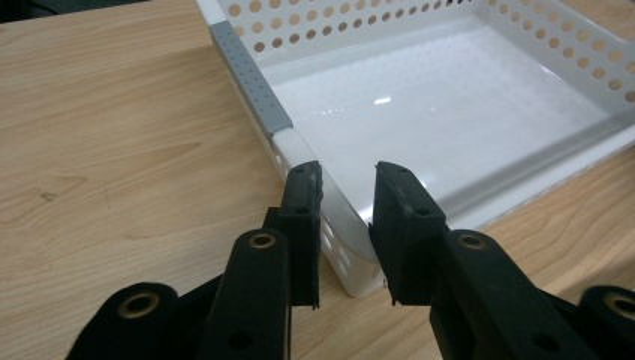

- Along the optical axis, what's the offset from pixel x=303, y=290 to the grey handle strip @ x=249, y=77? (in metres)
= 0.050
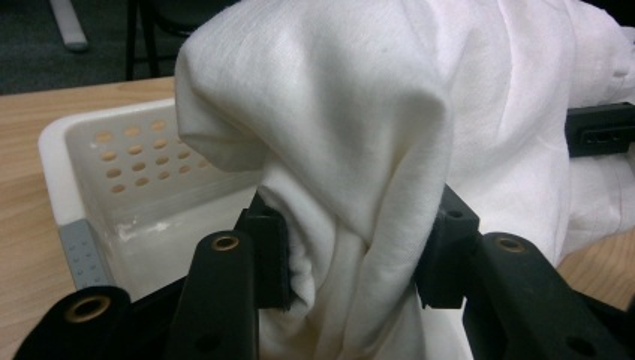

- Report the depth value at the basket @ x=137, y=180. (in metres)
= 0.221
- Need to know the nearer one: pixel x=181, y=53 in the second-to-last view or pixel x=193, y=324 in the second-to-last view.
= pixel x=193, y=324 in the second-to-last view
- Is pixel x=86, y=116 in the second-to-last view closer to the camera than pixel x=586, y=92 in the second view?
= No.
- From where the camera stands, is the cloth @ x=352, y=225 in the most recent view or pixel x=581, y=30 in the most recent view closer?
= cloth @ x=352, y=225 in the most recent view
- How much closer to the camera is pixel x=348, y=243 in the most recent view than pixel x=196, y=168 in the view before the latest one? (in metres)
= 0.128
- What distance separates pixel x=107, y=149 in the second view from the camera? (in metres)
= 0.191
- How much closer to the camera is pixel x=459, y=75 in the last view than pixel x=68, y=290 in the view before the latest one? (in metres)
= 0.072
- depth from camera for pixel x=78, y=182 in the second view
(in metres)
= 0.156
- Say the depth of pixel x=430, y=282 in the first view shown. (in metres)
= 0.081
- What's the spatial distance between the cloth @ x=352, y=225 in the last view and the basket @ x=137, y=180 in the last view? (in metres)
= 0.193
